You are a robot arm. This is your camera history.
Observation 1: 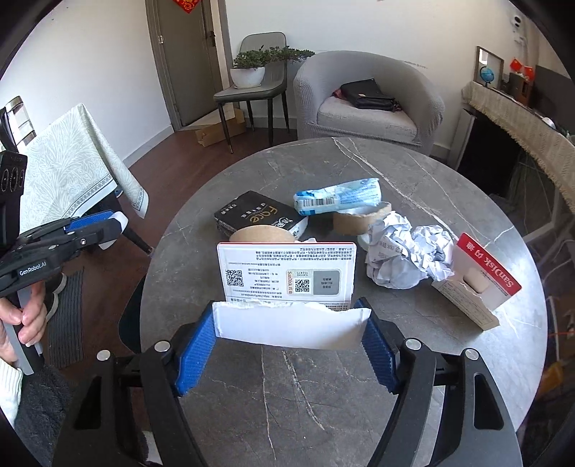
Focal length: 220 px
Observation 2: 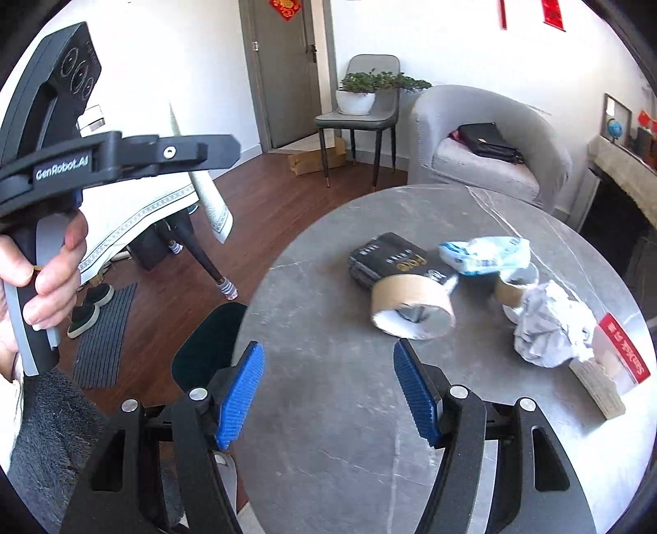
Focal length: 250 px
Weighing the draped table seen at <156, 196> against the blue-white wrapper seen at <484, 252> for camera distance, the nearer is the blue-white wrapper.
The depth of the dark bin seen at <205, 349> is fifty centimetres.
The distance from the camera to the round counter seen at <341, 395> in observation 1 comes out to twelve centimetres.
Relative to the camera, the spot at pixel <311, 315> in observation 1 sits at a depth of nine centimetres.
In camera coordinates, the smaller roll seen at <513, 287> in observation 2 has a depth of fifteen centimetres.
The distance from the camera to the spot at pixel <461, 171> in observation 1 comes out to one hundred nine centimetres.
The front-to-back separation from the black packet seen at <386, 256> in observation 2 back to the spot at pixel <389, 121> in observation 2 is ninety-two centimetres.
